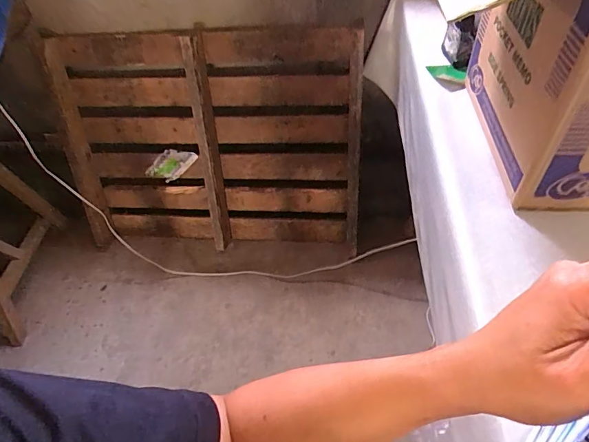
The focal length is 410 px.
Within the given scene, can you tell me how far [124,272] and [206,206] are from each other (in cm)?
37.1

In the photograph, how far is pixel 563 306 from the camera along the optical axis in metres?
0.17

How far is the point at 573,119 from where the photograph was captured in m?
0.41

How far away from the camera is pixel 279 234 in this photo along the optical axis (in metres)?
1.51

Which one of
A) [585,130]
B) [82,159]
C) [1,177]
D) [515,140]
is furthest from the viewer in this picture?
[82,159]

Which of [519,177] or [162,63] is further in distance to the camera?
[162,63]

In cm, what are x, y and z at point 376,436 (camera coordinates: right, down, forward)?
(5.1, 13.3, 25.5)

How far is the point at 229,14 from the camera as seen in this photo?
1.22 meters

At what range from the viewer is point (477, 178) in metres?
0.57

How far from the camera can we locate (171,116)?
132.1 centimetres

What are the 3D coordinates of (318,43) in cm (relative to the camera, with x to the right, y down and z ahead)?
(7.0, -50.6, 117.9)

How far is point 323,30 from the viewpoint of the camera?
1156 mm

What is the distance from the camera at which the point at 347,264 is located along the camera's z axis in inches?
53.85

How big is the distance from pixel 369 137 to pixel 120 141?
0.84m

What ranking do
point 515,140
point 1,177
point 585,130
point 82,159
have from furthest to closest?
point 82,159, point 1,177, point 515,140, point 585,130

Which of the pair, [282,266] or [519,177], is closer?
[519,177]

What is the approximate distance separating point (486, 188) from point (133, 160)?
1203 mm

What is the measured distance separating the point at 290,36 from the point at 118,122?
62.3 cm

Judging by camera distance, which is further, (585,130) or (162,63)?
(162,63)

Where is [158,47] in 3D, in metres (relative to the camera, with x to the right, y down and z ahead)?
(-0.403, -0.516, 1.225)

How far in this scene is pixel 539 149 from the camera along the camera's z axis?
0.45 meters

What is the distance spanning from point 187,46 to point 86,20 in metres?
0.36

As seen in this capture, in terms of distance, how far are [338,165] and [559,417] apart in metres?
1.19
